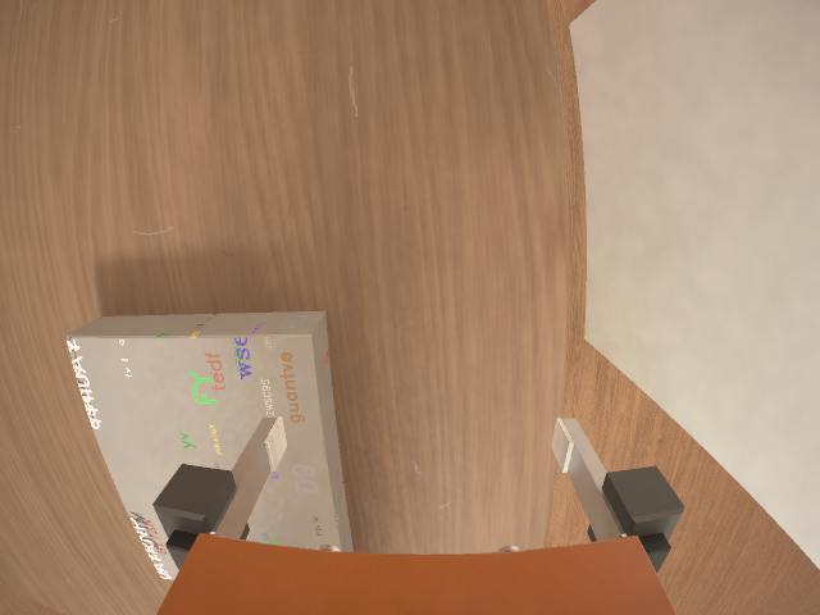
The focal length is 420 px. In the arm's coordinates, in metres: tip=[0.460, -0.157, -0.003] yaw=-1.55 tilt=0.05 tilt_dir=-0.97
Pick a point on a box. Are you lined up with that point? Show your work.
Box: pixel (212, 411)
Spot straight below the gripper: (414, 369)
Offset right in the image ~ -0.079 m
Offset up in the image ~ -0.006 m
Image right, in the arm's axes = (cos(yaw), sin(yaw)) = (cos(-1.55), sin(-1.55)) = (0.021, -1.000)
Image up, in the arm's axes = (-sin(yaw), cos(yaw)) = (1.000, 0.021)
Move = offset right * image right + offset up * image up = -0.079 * (0.021, -1.000) + (-0.006) * (1.000, 0.021) = (-0.008, 0.079) m
Goal = tip + move = (0.460, -0.157) + (-0.008, 0.079) = (0.452, -0.078) m
Distance to move = sqrt((-0.008)**2 + 0.079**2) = 0.079 m
Lined up (within 0.02 m)? 0.079 >= 0.02, so no
